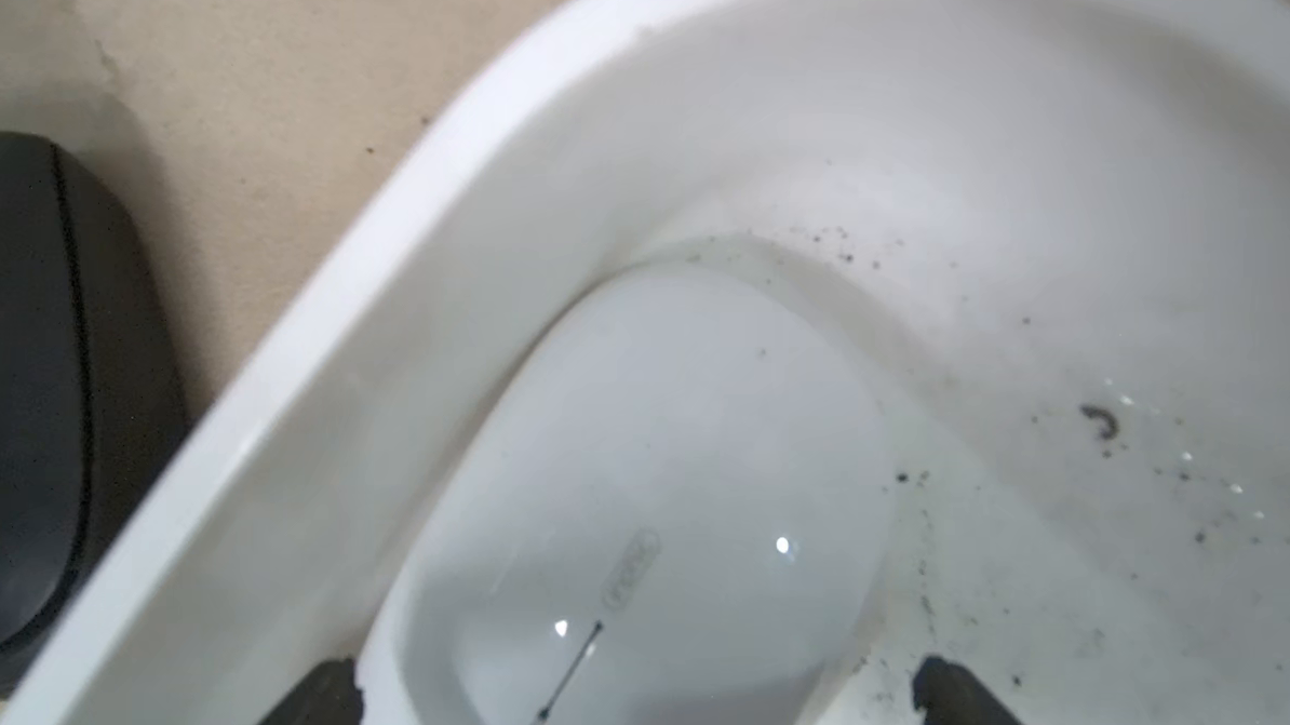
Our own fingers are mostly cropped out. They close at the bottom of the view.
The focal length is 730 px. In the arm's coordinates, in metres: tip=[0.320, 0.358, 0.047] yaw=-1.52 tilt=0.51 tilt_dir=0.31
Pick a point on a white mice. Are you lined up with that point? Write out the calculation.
White mice: at (625, 603)
Going straight down, the gripper lands at: (644, 708)
Offset right in the picture: about -0.002 m
Offset up in the picture: about 0.013 m
Picture right, in the arm's axes = (cos(yaw), sin(yaw)) = (cos(-1.52), sin(-1.52)) = (0.051, -0.999)
Picture up, in the arm's axes = (-sin(yaw), cos(yaw)) = (0.999, 0.051)
Move = offset right * picture right + offset up * picture up = -0.002 * (0.051, -0.999) + 0.013 * (0.999, 0.051) = (0.013, 0.003) m
Goal = tip + move = (0.320, 0.358) + (0.013, 0.003) = (0.333, 0.361) m
Distance to move = sqrt(0.013^2 + 0.003^2) = 0.013 m
Lined up (within 0.02 m)? 0.013 < 0.02, so yes
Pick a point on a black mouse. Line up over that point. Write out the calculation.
Black mouse: at (13, 423)
Going straight down, the gripper lands at: (644, 708)
Offset right in the picture: about -0.105 m
Offset up in the picture: about 0.031 m
Picture right, in the arm's axes = (cos(yaw), sin(yaw)) = (cos(-1.52), sin(-1.52)) = (0.051, -0.999)
Picture up, in the arm's axes = (-sin(yaw), cos(yaw)) = (0.999, 0.051)
Move = offset right * picture right + offset up * picture up = -0.105 * (0.051, -0.999) + 0.031 * (0.999, 0.051) = (0.026, 0.106) m
Goal = tip + move = (0.320, 0.358) + (0.026, 0.106) = (0.346, 0.464) m
Distance to move = sqrt(0.026^2 + 0.106^2) = 0.109 m
Lined up before moving (within 0.02 m)? 0.109 >= 0.02, so no
